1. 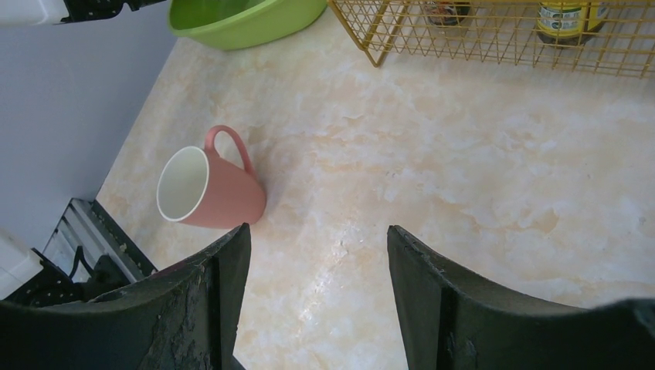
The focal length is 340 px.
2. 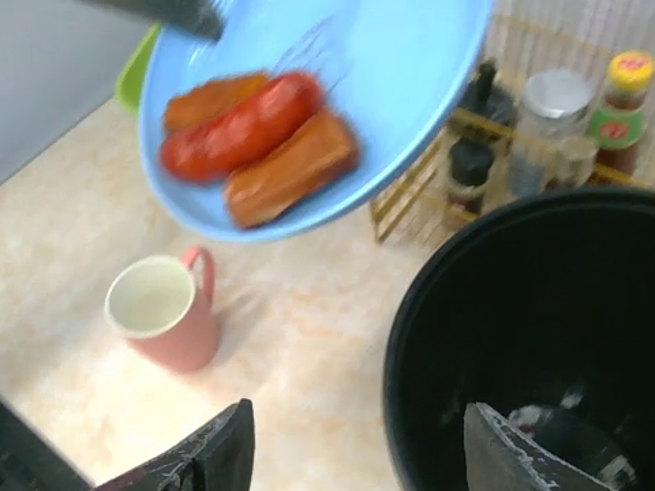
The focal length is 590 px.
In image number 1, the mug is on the left.
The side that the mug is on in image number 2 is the left.
